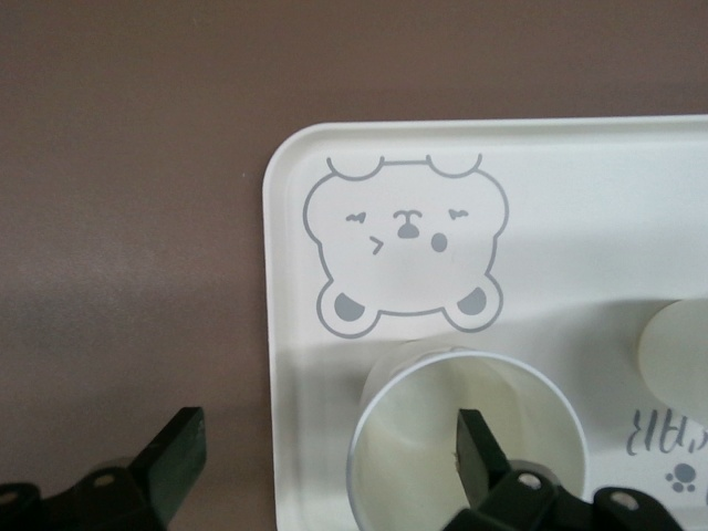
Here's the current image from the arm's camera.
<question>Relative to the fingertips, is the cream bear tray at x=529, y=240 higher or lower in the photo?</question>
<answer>Higher</answer>
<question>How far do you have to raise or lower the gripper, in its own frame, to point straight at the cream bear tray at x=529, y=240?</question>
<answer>7.2 cm up</answer>
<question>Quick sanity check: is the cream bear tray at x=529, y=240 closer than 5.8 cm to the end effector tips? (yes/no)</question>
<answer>No</answer>
